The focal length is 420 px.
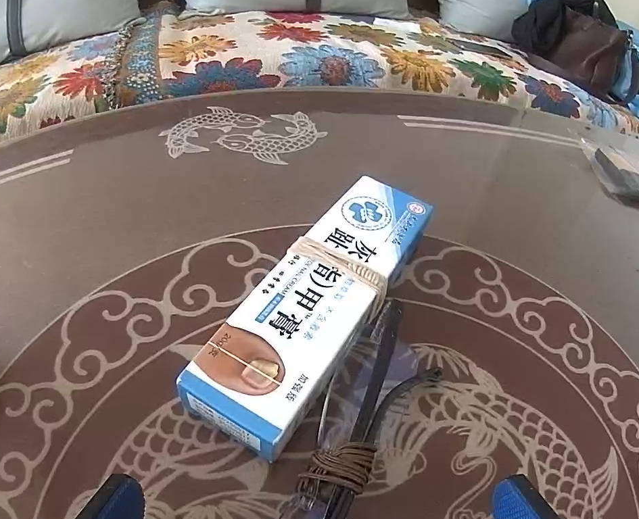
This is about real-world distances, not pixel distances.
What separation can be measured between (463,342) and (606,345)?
3.78 inches

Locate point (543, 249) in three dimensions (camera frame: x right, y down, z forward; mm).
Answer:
(140, -13, 236)

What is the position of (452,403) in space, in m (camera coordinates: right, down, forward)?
(0.055, 0.056, 0.156)

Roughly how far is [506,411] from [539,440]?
2.0 cm

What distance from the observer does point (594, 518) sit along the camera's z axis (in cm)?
12.2

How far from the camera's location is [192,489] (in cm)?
12.2

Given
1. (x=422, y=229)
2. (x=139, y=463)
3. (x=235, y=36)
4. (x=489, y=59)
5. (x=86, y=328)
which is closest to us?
(x=139, y=463)

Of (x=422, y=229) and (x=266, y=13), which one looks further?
(x=266, y=13)

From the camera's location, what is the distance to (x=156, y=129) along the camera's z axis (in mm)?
288

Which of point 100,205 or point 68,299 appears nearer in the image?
point 68,299

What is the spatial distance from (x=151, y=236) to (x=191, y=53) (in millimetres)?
562

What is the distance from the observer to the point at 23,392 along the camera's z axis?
137 mm

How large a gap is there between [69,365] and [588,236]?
0.326 m

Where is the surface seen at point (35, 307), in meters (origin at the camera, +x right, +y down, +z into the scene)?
(-0.137, 0.015, 0.168)

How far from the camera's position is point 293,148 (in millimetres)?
276

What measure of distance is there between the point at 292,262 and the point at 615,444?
0.571ft

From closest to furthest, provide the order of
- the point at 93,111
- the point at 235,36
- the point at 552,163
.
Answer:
the point at 552,163
the point at 93,111
the point at 235,36

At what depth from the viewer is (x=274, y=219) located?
222 millimetres

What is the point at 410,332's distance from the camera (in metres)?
0.179

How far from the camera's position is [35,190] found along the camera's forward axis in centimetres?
23.3

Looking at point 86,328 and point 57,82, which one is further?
point 57,82

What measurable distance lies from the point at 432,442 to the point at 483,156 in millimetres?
242

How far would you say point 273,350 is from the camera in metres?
0.138
